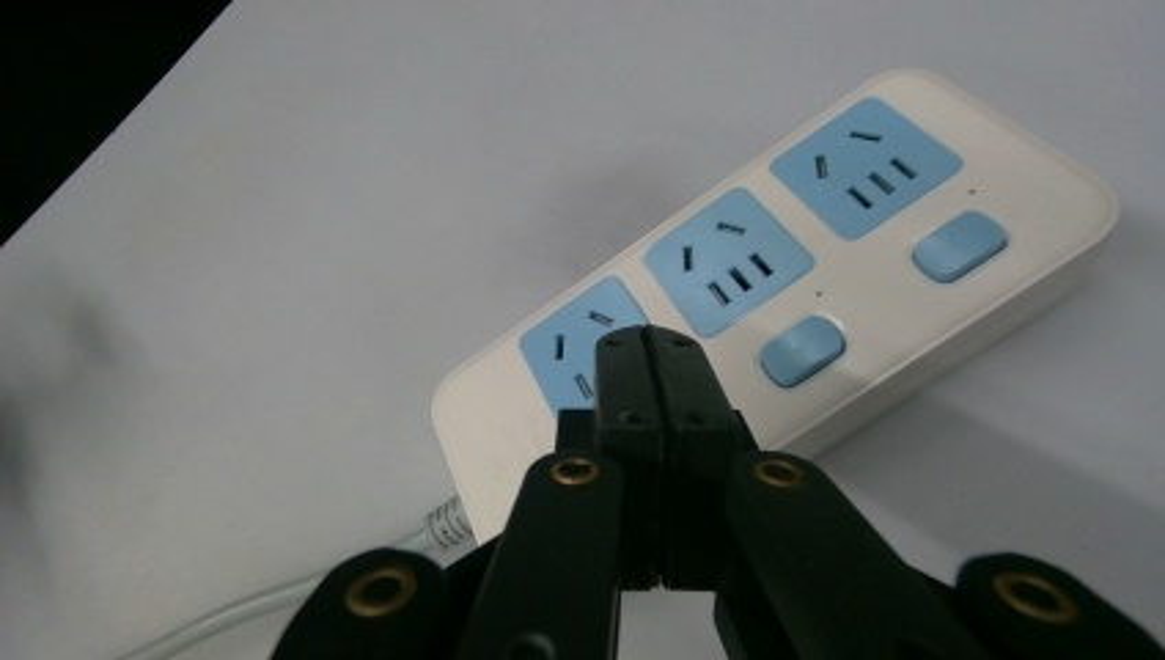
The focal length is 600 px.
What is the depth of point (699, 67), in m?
0.22
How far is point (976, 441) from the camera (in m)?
0.14
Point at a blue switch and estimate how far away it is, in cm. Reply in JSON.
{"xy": [803, 347], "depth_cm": 13.5}
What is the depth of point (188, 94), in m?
0.40
